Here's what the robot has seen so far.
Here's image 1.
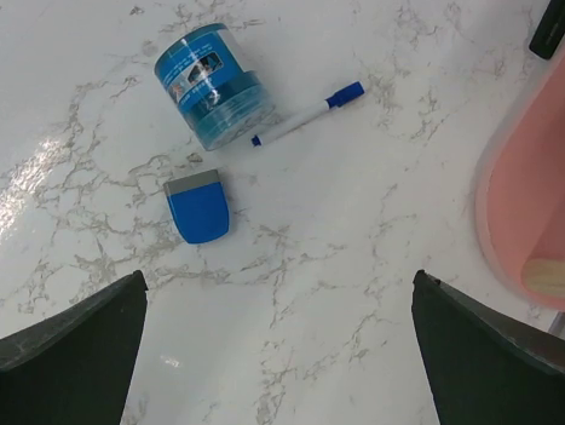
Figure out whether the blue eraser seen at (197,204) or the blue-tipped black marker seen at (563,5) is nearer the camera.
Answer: the blue eraser
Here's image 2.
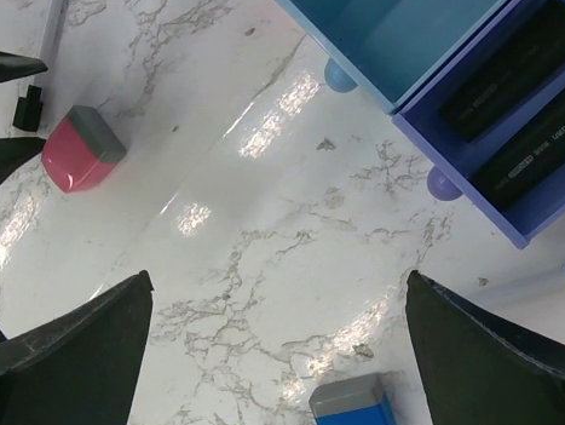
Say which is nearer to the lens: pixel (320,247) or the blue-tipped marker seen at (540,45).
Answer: the blue-tipped marker seen at (540,45)
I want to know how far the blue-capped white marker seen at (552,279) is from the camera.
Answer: 252 millimeters
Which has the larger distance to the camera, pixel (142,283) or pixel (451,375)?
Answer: pixel (142,283)
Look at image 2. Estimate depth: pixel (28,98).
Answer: 339 millimeters
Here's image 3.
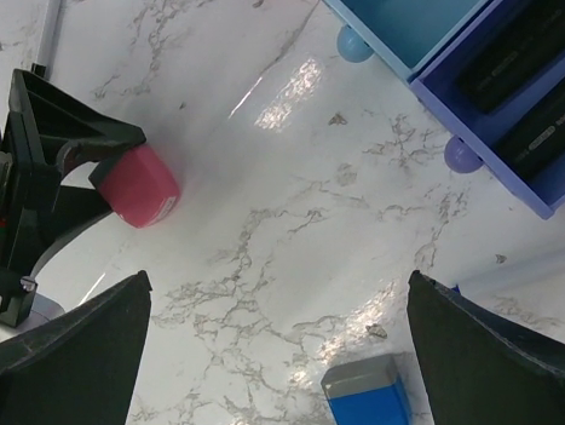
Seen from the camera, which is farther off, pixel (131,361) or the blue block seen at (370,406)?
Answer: the blue block seen at (370,406)
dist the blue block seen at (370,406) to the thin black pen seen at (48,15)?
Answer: 331 millimeters
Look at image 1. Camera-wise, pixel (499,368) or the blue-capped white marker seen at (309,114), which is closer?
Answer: pixel (499,368)
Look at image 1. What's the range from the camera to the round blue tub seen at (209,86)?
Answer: 330 millimeters
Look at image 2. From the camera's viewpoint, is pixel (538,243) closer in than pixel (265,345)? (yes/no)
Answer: yes
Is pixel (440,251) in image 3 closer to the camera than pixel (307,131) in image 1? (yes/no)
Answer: yes
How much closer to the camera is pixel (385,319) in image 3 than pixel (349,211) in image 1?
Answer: 126 millimeters
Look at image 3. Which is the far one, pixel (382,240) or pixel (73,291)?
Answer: pixel (73,291)
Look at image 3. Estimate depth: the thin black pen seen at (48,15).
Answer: 327 millimeters
